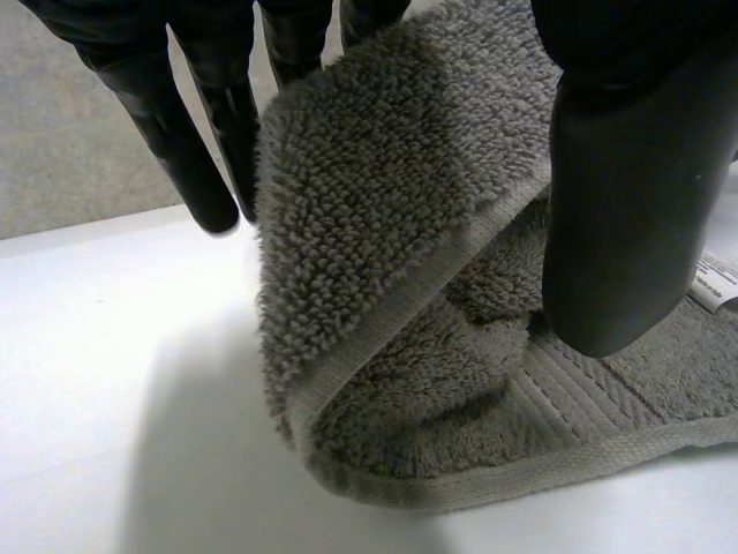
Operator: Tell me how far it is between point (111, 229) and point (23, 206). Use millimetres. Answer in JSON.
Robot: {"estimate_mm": 120}
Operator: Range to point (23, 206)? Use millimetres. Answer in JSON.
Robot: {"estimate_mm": 576}
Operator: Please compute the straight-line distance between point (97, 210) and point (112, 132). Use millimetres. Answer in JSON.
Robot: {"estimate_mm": 106}
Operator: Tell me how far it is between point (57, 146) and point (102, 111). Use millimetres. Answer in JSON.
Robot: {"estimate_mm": 71}
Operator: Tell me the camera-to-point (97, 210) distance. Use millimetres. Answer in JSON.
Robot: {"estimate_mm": 602}
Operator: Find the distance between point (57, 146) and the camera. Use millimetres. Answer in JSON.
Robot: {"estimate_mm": 566}
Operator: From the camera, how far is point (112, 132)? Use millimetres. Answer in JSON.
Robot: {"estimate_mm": 579}
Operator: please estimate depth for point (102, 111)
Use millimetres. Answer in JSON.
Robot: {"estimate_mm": 569}
